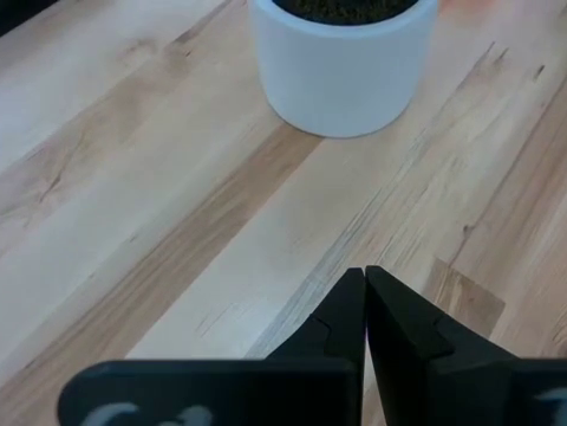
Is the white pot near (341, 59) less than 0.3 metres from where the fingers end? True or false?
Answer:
true
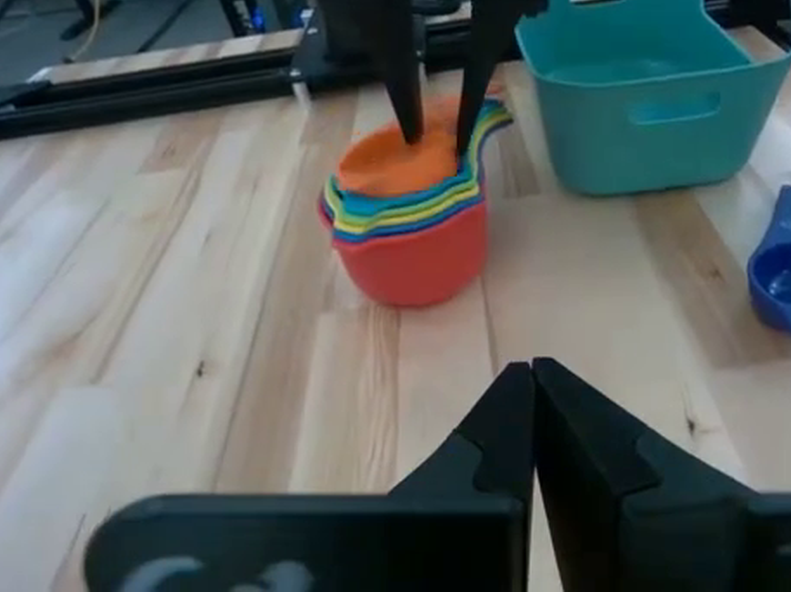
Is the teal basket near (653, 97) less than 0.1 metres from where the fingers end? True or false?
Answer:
false
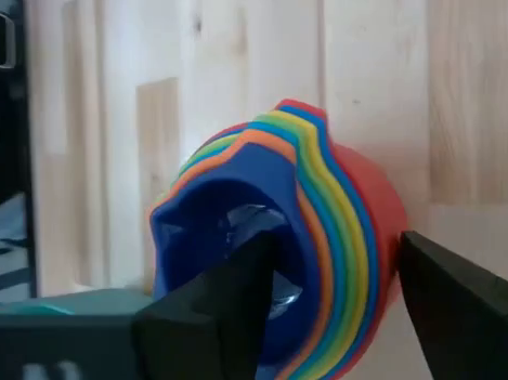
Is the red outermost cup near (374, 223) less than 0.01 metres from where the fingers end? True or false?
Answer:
false
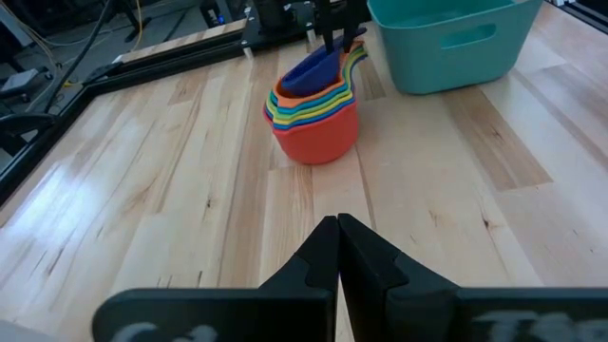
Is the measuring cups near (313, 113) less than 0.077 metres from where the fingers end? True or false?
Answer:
false
